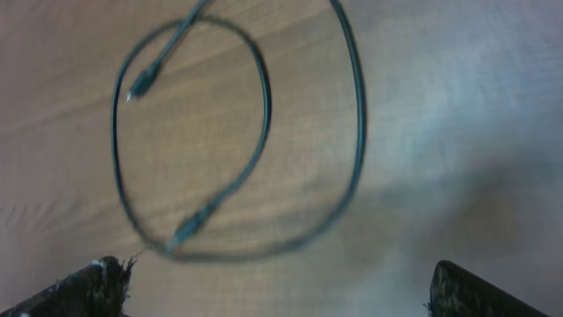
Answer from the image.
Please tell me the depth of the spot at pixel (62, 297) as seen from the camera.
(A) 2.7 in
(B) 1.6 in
(A) 2.7 in
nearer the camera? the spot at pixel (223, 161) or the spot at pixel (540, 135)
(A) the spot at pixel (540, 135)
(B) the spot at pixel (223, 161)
(A) the spot at pixel (540, 135)
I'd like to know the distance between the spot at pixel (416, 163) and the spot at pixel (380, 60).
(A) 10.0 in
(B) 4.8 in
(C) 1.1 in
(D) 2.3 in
(D) 2.3 in
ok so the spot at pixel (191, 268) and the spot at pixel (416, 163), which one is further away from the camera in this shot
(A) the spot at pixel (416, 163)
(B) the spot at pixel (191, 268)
(B) the spot at pixel (191, 268)
